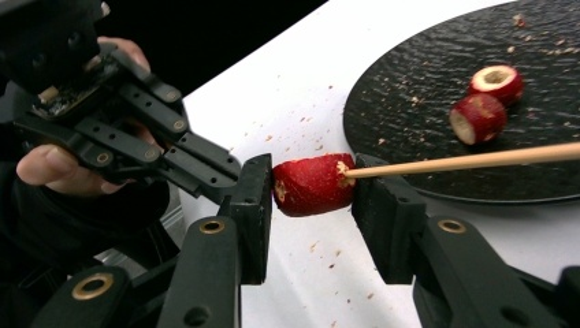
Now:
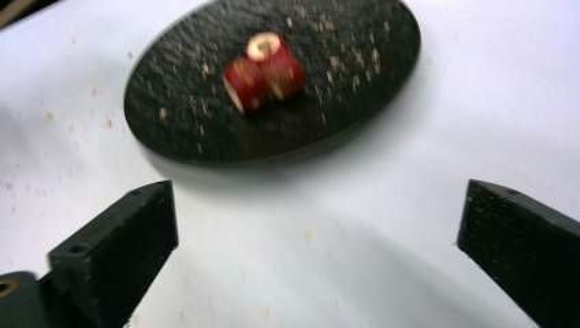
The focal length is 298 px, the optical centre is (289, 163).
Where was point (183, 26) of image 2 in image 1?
[387, 60]
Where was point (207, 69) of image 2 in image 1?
[417, 101]
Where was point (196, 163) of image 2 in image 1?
[431, 192]
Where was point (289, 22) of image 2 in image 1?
[511, 51]
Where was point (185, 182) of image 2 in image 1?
hidden
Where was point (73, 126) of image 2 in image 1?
[289, 147]
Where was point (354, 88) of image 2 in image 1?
out of view
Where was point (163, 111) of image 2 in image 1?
[381, 140]
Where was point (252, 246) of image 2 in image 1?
hidden
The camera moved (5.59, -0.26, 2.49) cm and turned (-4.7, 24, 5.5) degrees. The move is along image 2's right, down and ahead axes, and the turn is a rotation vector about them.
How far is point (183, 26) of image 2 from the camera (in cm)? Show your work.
Match in image 1: (387, 60)
Lens distortion: small
With the camera's turn undone = (387, 60) rotated by (4.7, -24, -5.5) degrees = (249, 33)
Disparity in x = 249 − 183 = 66 px
Pixels from centre = 249 − 289 = -40 px
Depth = (focal length × move right − pixels from centre × move ahead) ÷ disparity = (298 × 5.59 − (-40) × 2.49) ÷ 66 = (1665.82 − (-99.6)) ÷ 66 = 1765.42 ÷ 66 = 26.7 cm
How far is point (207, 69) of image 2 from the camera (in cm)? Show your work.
Match in image 1: (417, 101)
Lens distortion: small
With the camera's turn undone = (417, 101) rotated by (4.7, -24, -5.5) degrees = (279, 75)
Disparity in x = 279 − 207 = 72 px
Pixels from centre = 279 − 289 = -10 px
Depth = (focal length × move right − pixels from centre × move ahead) ÷ disparity = (298 × 5.59 − (-10) × 2.49) ÷ 72 = (1665.82 − (-24.9)) ÷ 72 = 1690.72 ÷ 72 = 23.5 cm
